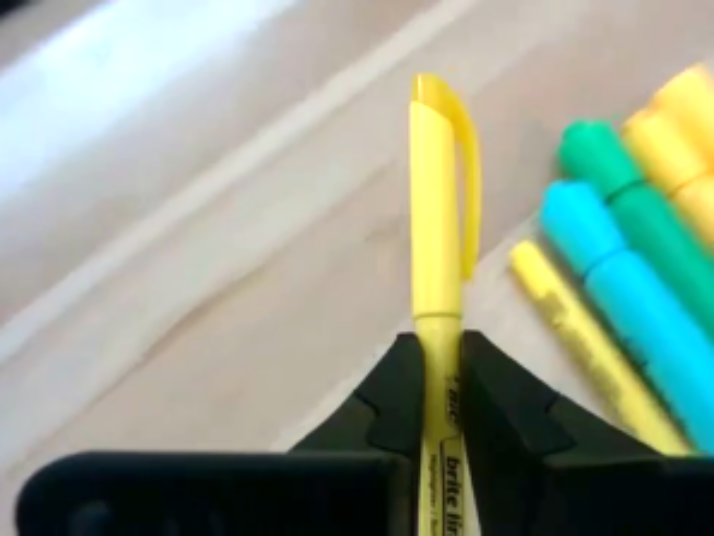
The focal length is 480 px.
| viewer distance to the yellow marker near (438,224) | 11.0 centimeters |
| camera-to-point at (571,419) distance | 6.5 centimeters |
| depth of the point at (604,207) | 14.1 centimeters |
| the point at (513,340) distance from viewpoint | 13.9 centimeters |
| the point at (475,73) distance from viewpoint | 17.9 centimeters |
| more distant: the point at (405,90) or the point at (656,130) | The point at (405,90) |
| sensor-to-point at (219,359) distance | 15.2 centimeters |
